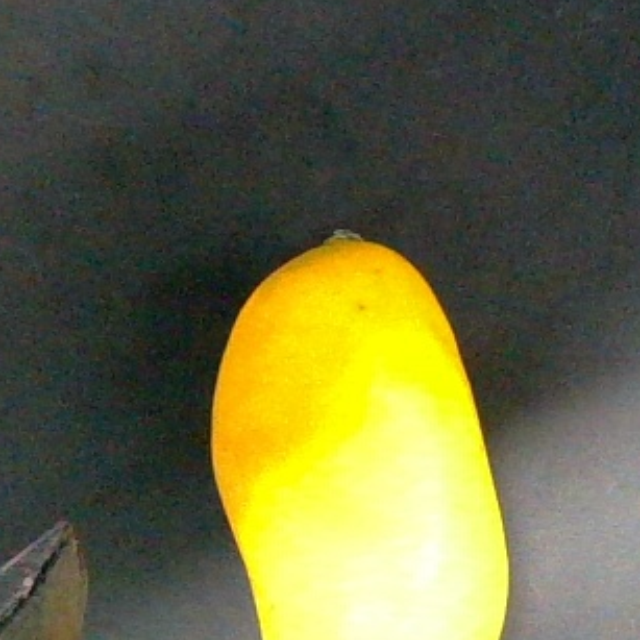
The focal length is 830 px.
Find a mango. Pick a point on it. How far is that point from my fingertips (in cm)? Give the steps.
Where the fingertips would meet: pixel (403, 544), depth ≈ 10.0 cm
Mango: pixel (349, 442), depth ≈ 17.0 cm
Ahead = object depth - fingertip depth = 17.0 - 10.0 = 7.0 cm
Right of the fingertips ≈ -0.6 cm
Down from the fingertips ≈ -0.5 cm
Total distance = √(ahead² + right² + down²) = √(7.0² + (-0.6)² + (-0.5)²) = 7.0 cm
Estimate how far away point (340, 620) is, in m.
0.168
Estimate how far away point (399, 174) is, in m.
0.226
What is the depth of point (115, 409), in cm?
22.9
